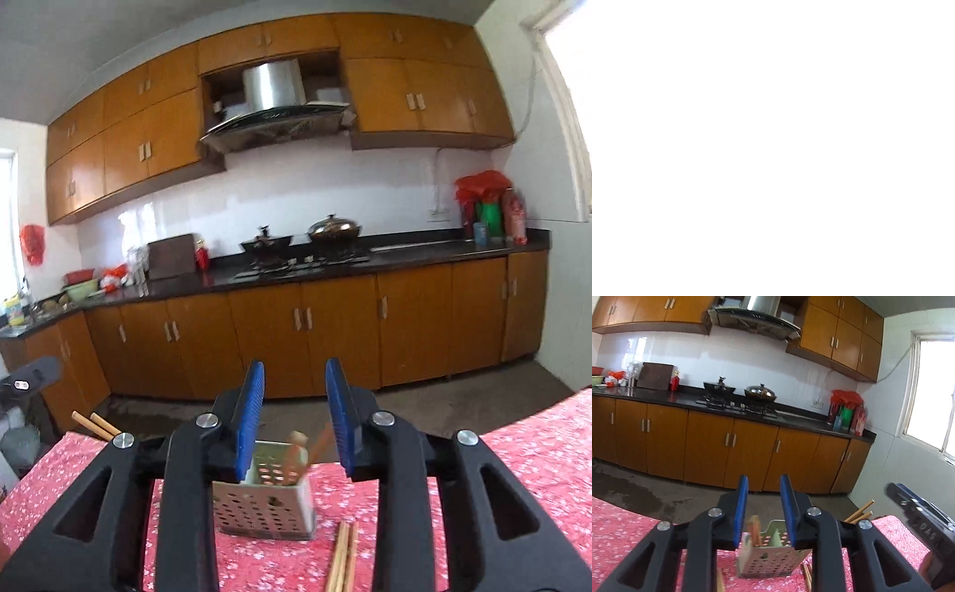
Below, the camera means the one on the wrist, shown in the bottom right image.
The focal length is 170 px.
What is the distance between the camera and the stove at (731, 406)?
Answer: around 55.9in
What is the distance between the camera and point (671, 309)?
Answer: around 39.0in
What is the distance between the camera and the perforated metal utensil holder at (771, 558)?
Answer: around 10.4in
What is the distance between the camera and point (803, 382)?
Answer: around 76.1in
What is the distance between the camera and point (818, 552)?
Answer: around 2.3in
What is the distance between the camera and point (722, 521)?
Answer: around 3.0in
